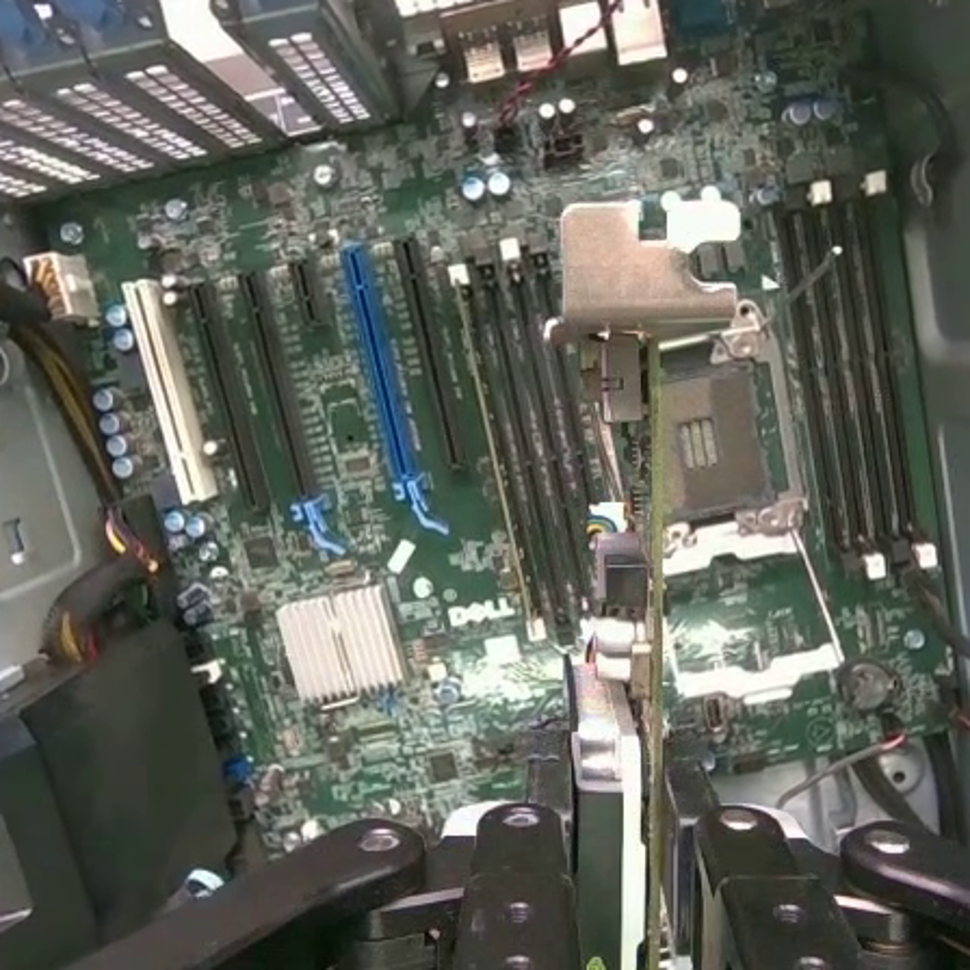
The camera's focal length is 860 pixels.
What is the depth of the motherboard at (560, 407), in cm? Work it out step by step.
Actual size ≈ 30.8 cm
Endpoints: (145, 491), (910, 338)
Size in pixels = √((910 − 145)² + (491 − 338)²) = 780 px
Distance from the camera = focal length × actual size ÷ size in pixels = 860 × 30.8 ÷ 780 = 34.0 cm
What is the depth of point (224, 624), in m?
0.349
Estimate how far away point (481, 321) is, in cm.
32.7
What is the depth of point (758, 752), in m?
0.361
